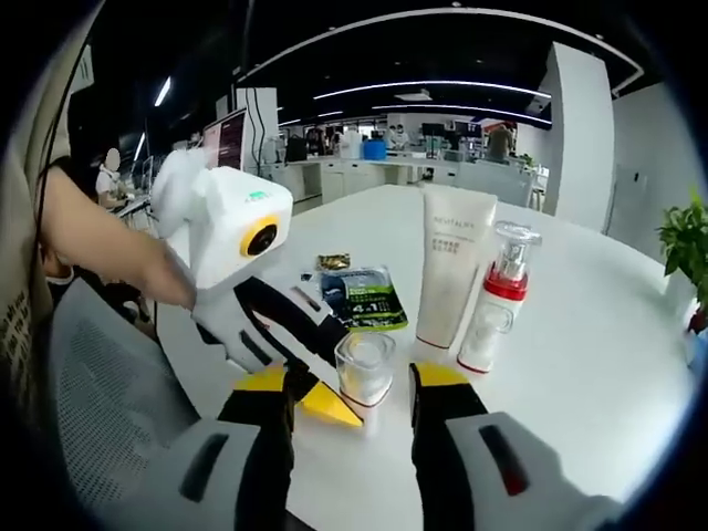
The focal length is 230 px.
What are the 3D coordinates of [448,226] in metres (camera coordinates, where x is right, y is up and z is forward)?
(0.076, 0.030, 0.170)

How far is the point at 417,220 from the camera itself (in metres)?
0.65

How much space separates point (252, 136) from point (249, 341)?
4741 millimetres

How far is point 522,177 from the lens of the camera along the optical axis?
34.33 inches

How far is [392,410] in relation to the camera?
19.0 centimetres

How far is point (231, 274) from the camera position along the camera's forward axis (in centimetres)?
12.1

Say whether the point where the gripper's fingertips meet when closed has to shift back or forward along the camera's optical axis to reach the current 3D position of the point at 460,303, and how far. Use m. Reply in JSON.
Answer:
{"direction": "forward", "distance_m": 0.060}

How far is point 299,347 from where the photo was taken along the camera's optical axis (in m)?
0.27

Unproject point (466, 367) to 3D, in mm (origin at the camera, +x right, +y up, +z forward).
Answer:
(82, -75, 141)

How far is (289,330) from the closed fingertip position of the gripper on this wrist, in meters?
0.07

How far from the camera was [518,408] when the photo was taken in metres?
0.16

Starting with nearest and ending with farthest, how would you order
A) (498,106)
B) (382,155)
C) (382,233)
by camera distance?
1. (382,233)
2. (382,155)
3. (498,106)

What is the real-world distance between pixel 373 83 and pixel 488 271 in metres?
5.21

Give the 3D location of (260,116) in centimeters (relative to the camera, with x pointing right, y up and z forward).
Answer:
(-181.0, 292.6, 368.5)

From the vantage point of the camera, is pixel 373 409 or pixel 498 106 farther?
pixel 498 106

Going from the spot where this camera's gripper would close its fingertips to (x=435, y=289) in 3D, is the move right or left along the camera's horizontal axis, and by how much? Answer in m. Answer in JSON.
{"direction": "right", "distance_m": 0.062}

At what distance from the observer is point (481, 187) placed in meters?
1.06

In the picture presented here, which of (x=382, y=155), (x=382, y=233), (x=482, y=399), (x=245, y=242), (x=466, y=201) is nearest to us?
(x=245, y=242)

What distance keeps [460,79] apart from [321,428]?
5145 mm

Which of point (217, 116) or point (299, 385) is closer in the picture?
point (299, 385)

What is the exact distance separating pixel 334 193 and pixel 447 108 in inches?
154.75

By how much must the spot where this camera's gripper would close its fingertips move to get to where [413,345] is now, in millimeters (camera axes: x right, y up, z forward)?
(63, -43, 135)

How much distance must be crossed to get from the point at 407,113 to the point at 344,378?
614.7 cm

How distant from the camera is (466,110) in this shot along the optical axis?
4.10m

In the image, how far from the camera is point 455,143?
3.86m

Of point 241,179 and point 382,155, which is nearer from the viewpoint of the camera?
point 241,179

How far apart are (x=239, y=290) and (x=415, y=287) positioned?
0.29m
